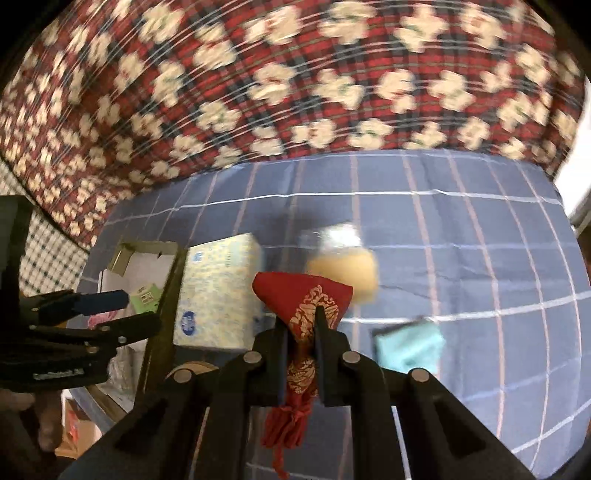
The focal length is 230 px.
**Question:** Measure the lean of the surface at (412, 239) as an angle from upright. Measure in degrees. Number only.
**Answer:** 90

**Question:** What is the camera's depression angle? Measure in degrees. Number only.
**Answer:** 53

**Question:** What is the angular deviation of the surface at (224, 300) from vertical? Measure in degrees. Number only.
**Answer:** 88

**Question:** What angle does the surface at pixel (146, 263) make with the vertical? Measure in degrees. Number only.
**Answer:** 88

